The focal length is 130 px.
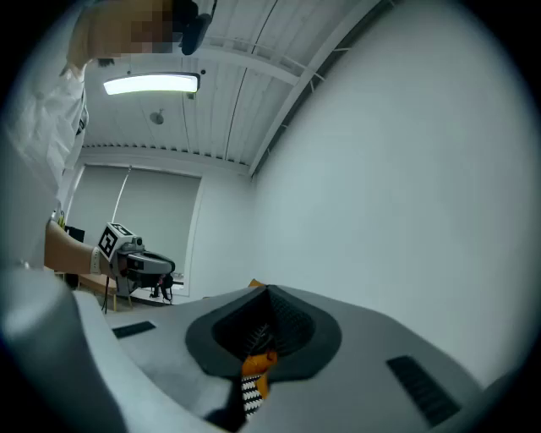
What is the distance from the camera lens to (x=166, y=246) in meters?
1.804

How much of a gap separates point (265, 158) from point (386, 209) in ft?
6.866

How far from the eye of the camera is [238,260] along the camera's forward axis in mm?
2083

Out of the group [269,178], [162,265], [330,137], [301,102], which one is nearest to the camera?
[162,265]

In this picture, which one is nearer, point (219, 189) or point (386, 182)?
point (386, 182)

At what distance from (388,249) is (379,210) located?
0.152m

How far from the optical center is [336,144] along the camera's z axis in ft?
2.150

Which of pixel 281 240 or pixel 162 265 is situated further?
pixel 281 240

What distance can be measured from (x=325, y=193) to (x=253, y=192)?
1918mm

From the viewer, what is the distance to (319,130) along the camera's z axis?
0.823 metres

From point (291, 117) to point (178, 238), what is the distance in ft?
8.257

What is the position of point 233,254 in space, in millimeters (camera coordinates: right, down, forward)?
(-631, 616, 2080)

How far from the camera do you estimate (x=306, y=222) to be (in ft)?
2.726

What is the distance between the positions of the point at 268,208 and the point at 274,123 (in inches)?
42.68

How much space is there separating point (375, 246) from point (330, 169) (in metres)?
0.499

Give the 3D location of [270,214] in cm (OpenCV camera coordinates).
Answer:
(0.0, -3.9, 143.7)

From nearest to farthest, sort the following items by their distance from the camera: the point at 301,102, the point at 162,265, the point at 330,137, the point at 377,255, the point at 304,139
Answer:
the point at 162,265, the point at 377,255, the point at 330,137, the point at 304,139, the point at 301,102

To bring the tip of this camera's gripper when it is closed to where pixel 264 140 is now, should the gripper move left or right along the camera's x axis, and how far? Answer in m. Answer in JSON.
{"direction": "left", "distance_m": 0.091}

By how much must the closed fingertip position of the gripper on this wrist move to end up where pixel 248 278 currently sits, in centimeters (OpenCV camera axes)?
(-33.3, 85.3, 167.9)

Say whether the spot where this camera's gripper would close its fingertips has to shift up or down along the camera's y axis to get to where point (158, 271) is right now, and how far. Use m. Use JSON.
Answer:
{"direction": "down", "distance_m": 0.055}

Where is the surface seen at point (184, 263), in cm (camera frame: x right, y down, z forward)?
(-145.7, 77.1, 185.8)

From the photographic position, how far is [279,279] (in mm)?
1003

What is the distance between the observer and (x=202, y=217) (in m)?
2.037

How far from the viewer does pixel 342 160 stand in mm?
607

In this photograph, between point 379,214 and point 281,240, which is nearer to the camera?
point 379,214

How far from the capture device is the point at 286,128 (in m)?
1.455

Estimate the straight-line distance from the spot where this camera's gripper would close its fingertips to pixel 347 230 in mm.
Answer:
554
